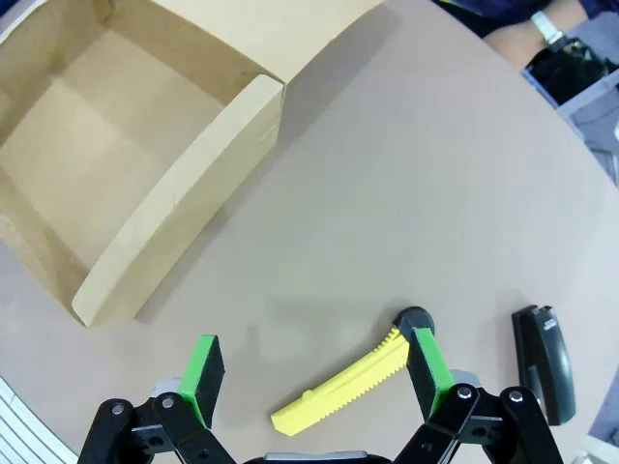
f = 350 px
[request] Is it more than 67 centimetres from the camera to the spot at pixel (x=445, y=29)? True or false?
[reply] False
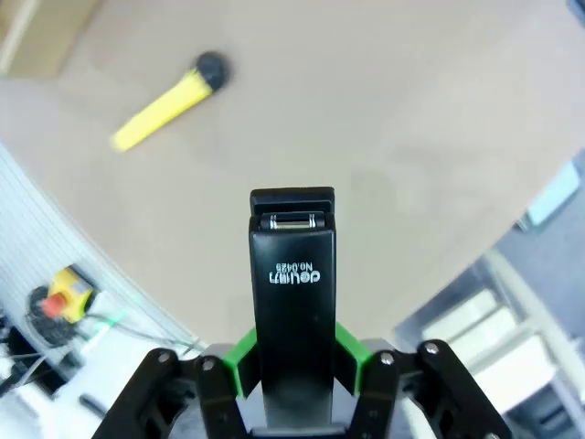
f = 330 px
[request] Is it more than 20 centimetres from the camera to the spot at pixel (x=281, y=274)? True or false?
[reply] False
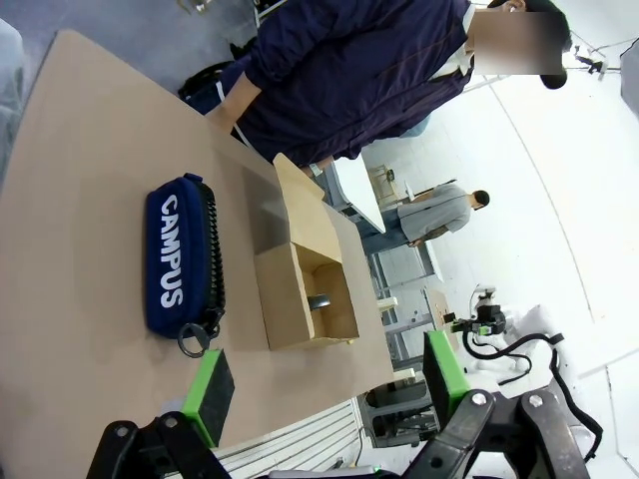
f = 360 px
[request] Is it more than 600 centimetres from the camera to the spot at pixel (x=559, y=98)? True or false?
[reply] False
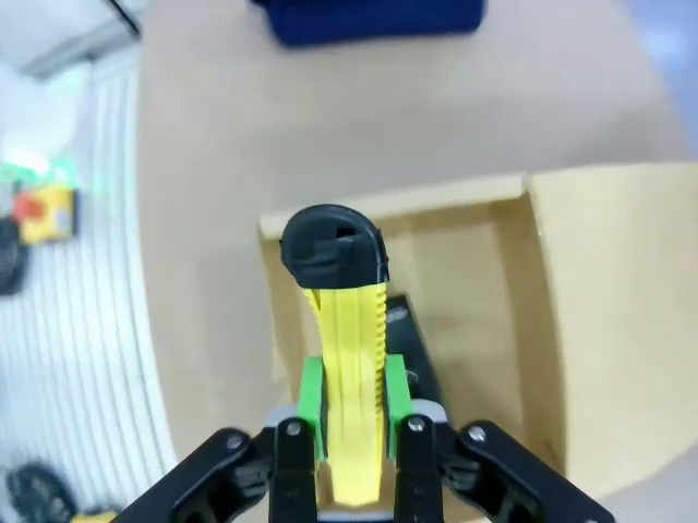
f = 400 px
[request] Is it more than 45 centimetres from the camera to the spot at pixel (x=235, y=68)? True or false?
[reply] False
